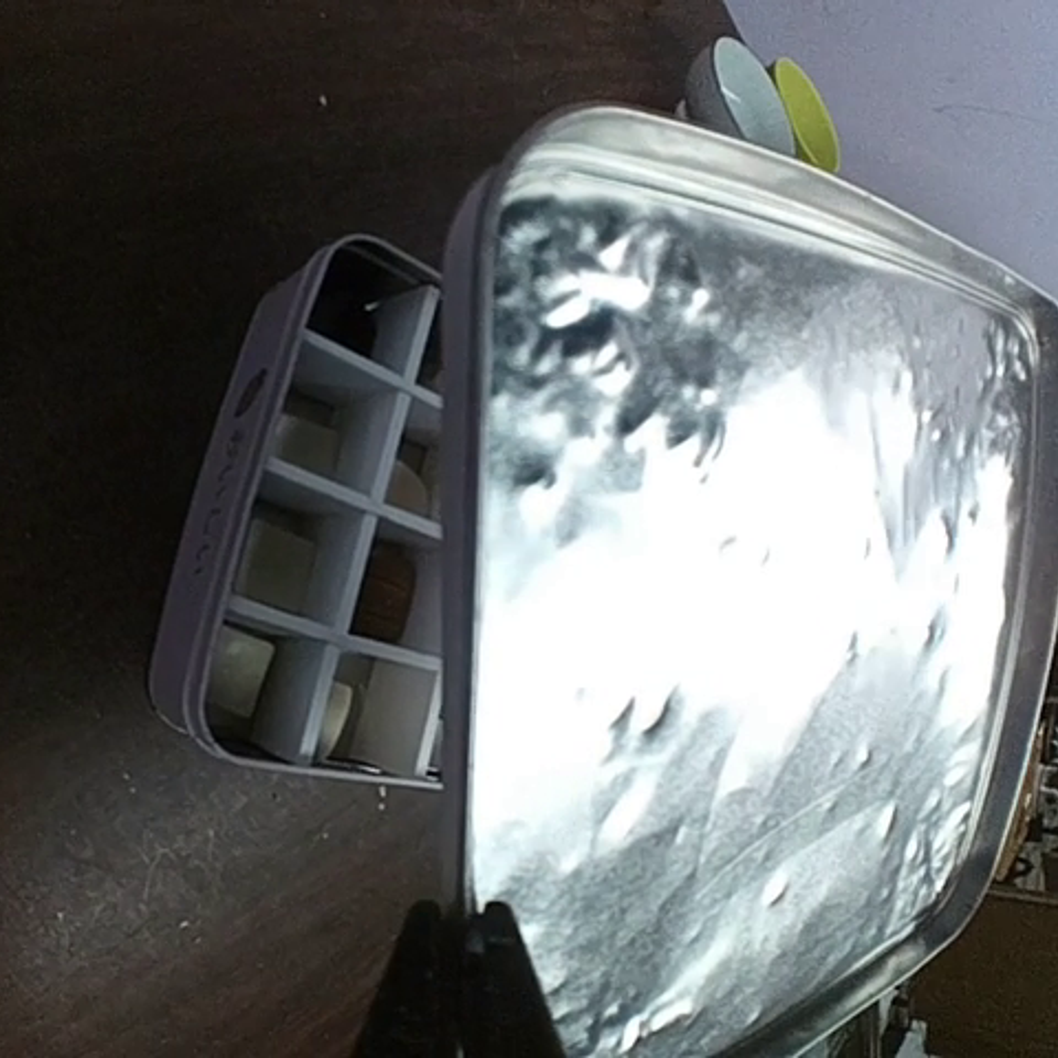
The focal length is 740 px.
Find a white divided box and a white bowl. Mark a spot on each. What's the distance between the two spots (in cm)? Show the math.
White divided box: at (311, 673), depth ~ 23.7 cm
White bowl: at (732, 98), depth ~ 42.2 cm
Gap across the image ~ 42.5 cm
Depth gap = 42.2 - 23.7 = 18.5 cm
Straight-line distance = sqrt(gap across the image**2 + depth gap**2) = sqrt(42.5**2 + 18.5**2) = 46.4 cm
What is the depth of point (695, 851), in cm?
12.0
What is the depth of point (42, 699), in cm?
22.3
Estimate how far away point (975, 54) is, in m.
0.457
